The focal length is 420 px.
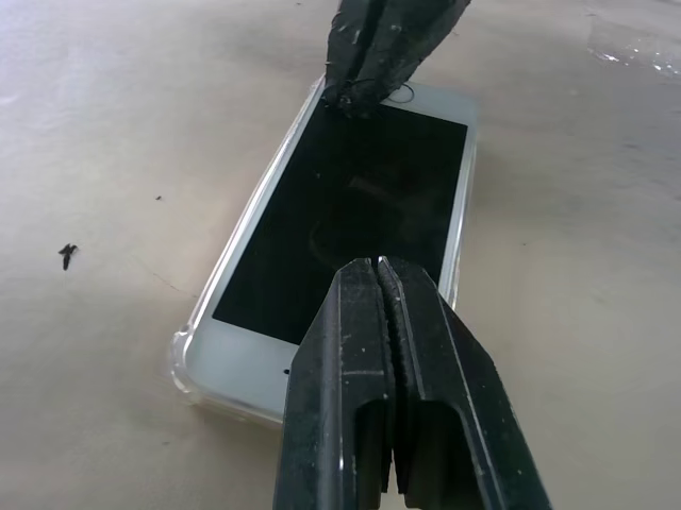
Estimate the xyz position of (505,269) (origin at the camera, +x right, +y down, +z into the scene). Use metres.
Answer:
(0.048, 0.004, 0.121)

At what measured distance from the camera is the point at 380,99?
0.134 metres

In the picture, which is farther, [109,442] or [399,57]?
[399,57]

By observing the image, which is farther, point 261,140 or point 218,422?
point 261,140

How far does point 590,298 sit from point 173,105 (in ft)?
0.481

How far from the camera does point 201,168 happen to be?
5.07 inches

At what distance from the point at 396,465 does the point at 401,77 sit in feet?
0.359

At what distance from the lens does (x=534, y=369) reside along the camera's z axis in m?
0.105

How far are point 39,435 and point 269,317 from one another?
53mm

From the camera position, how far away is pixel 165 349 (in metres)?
0.099

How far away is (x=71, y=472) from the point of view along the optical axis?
0.272 ft

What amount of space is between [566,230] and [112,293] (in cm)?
13.3

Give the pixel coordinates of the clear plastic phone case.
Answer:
[183,370]

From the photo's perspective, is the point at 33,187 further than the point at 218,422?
Yes

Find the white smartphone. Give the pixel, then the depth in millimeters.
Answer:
[352, 214], 118 millimeters

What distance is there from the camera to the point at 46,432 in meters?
0.086

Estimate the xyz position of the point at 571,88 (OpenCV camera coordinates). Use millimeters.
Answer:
(101, -73, 181)

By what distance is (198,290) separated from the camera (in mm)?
107

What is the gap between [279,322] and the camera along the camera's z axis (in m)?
0.097
